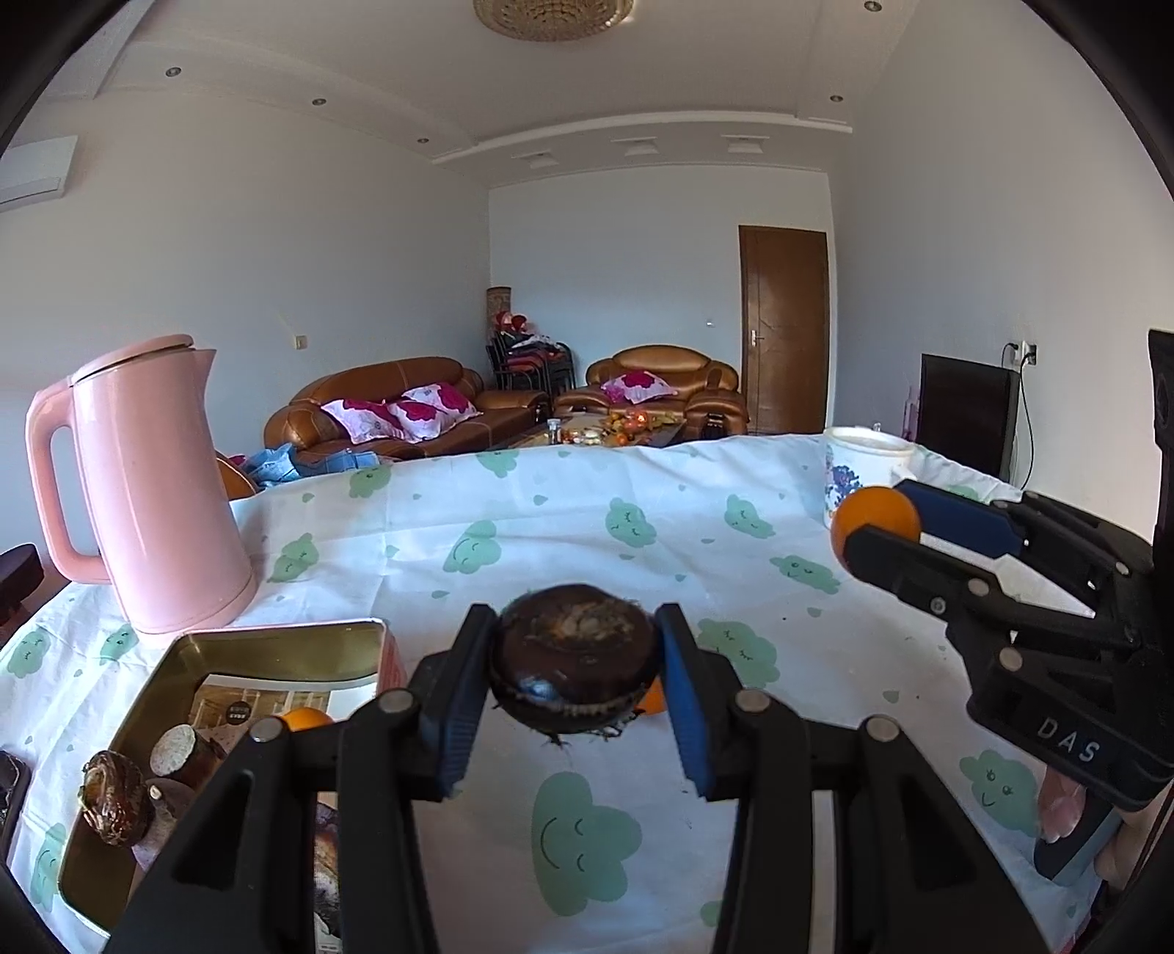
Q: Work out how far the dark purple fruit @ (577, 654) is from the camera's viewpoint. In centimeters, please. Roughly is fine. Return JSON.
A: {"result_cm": 9}
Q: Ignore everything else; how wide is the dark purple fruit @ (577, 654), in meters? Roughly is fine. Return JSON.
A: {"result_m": 0.04}
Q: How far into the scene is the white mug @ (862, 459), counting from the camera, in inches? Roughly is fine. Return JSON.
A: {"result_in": 14}
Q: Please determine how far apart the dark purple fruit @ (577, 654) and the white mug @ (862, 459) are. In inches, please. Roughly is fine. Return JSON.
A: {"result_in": 15}
